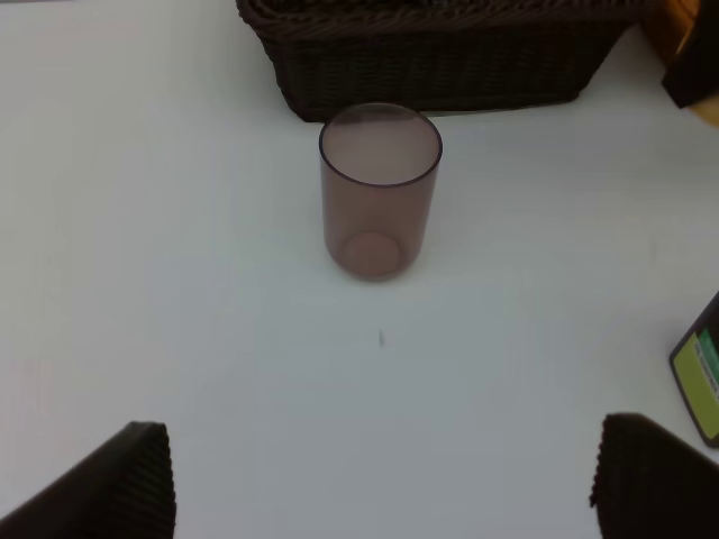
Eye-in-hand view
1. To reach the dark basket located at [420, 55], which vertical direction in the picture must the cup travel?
Up
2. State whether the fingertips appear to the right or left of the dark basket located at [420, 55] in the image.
Left
